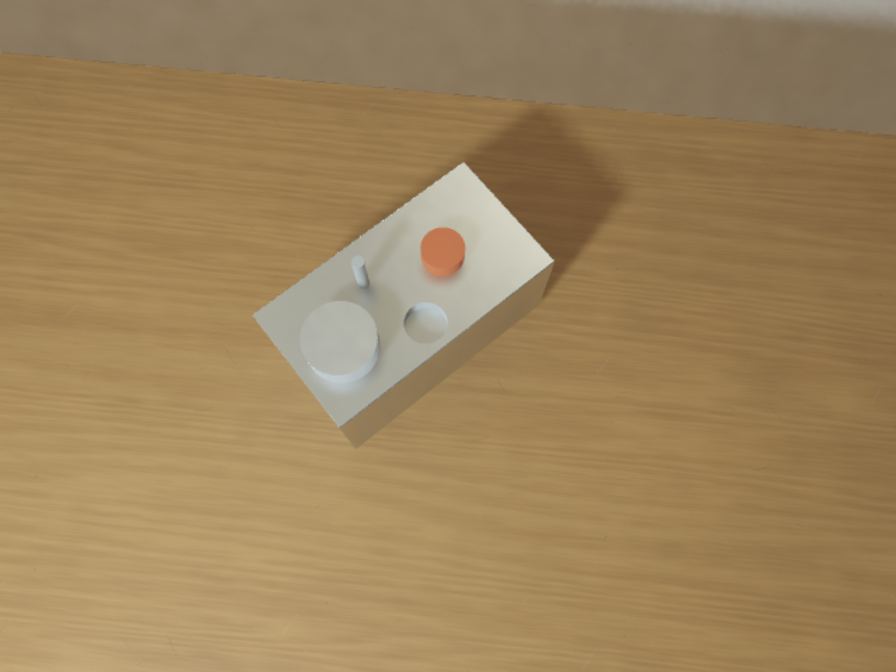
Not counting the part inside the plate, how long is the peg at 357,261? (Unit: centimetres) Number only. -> 3
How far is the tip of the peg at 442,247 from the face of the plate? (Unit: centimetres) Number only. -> 1
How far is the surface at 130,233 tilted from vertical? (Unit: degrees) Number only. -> 90
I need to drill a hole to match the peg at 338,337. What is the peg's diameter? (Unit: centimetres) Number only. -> 4
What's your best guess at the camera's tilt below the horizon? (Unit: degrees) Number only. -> 73
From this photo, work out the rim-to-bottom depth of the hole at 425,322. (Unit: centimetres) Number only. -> 1
